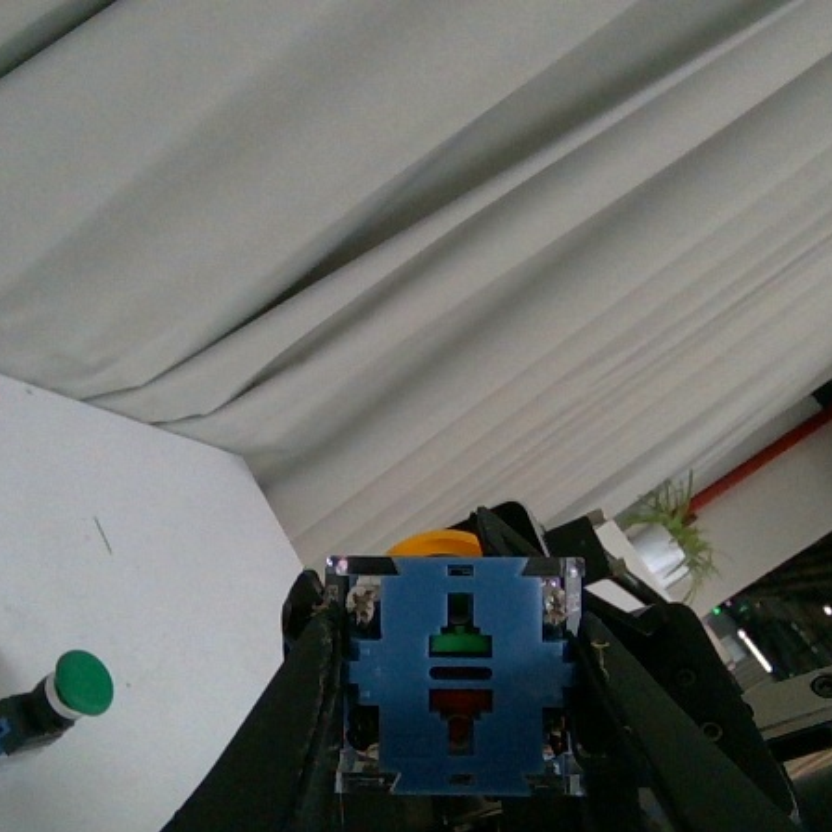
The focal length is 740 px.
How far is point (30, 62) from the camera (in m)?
0.397
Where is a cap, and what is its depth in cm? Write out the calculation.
Location: (84, 682)
Endpoints: (83, 650), (83, 712)
Span in pixels = 712 − 650 = 62 px
True span ≈ 3.2 cm
Depth = focal length × true span / span in pixels = 740 × 3.2 / 62 = 38.2 cm
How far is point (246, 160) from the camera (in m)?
0.543
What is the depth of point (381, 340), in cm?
83.7
